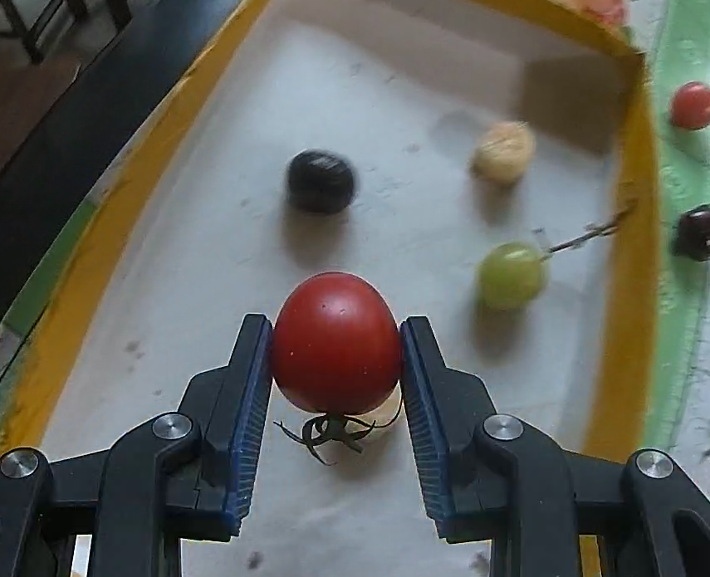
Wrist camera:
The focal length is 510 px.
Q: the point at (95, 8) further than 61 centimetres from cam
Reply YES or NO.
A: YES
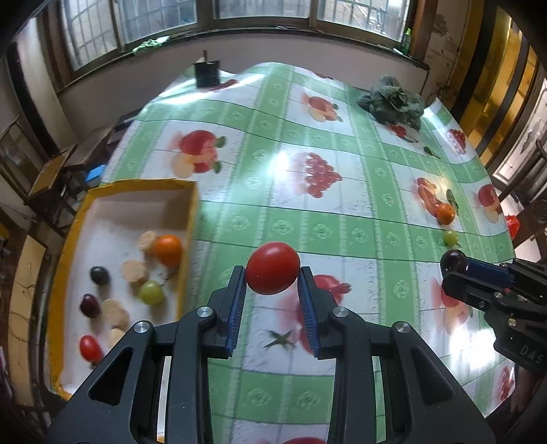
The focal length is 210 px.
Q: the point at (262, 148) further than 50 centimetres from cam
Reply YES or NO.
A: NO
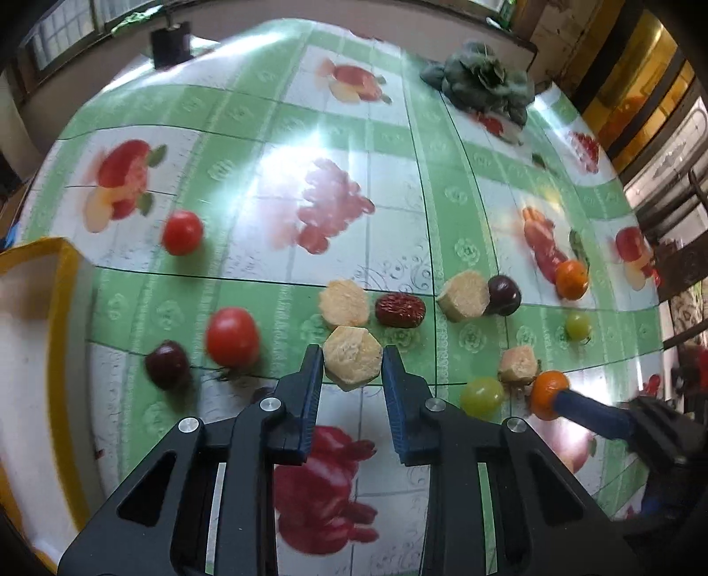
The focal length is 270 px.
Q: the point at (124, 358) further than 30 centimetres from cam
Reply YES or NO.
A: NO
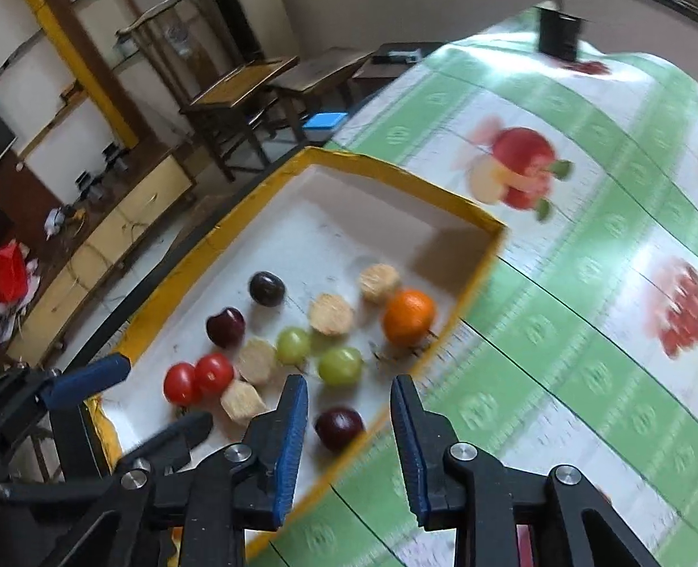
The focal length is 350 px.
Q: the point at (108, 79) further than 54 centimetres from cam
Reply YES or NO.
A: YES
